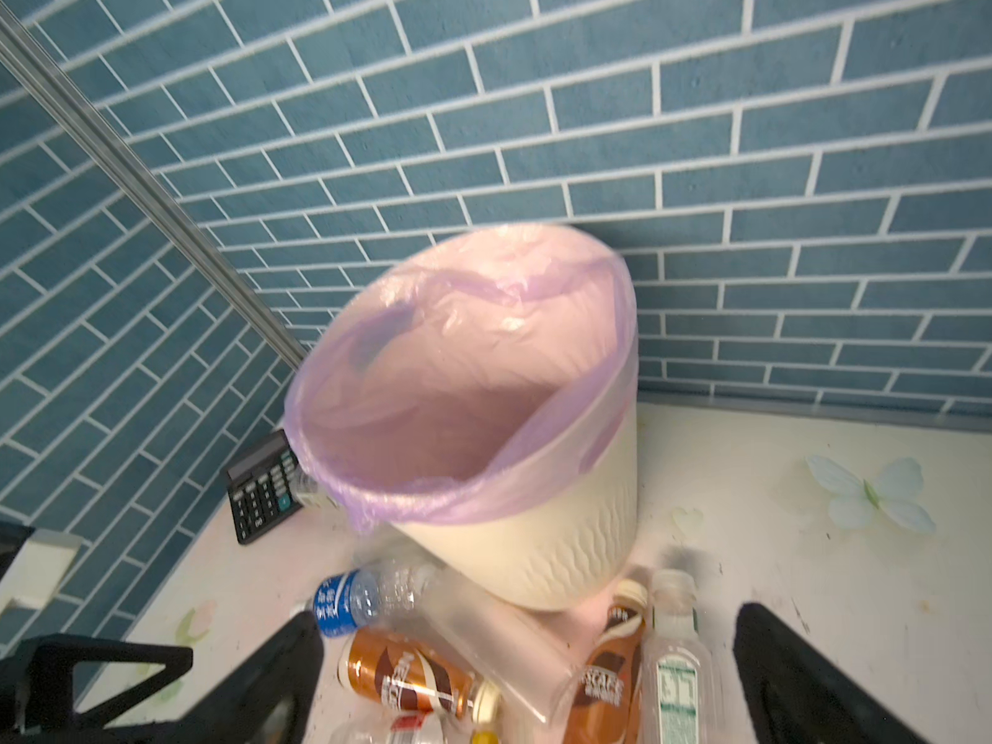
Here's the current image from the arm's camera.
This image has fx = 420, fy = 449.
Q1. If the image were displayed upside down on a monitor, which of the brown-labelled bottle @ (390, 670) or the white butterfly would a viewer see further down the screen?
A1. the white butterfly

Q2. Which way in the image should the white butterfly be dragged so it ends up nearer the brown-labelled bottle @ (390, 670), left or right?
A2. left

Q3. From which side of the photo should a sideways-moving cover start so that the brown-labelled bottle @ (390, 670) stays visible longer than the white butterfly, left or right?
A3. right

